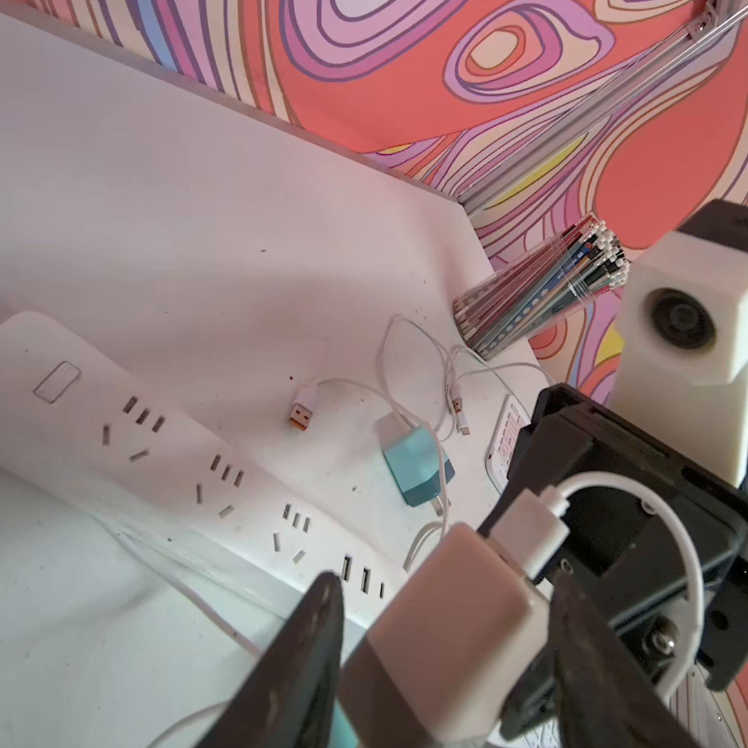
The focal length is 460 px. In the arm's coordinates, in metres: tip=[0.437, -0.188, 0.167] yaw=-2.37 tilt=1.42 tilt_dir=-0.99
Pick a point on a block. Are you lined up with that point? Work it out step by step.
Block: pixel (456, 638)
Where the gripper would land if lowered straight down: (371, 621)
Error right in the image ≈ 0.011 m
Error up in the image ≈ -0.003 m
Image right, in the arm's axes = (cos(yaw), sin(yaw)) = (cos(-2.37), sin(-2.37)) = (-0.717, -0.697)
Image up, in the arm's axes = (-sin(yaw), cos(yaw)) = (0.697, -0.717)
Move = error right × image right + error up × image up = 0.011 × (-0.717, -0.697) + (-0.003) × (0.697, -0.717) = (-0.010, -0.006) m
New position = tip + move = (0.437, -0.188) + (-0.010, -0.006) = (0.427, -0.194) m
Distance to move = √((-0.010)² + (-0.006)²) = 0.012 m
Lined up (within 0.02 m)? 0.012 < 0.02, so yes
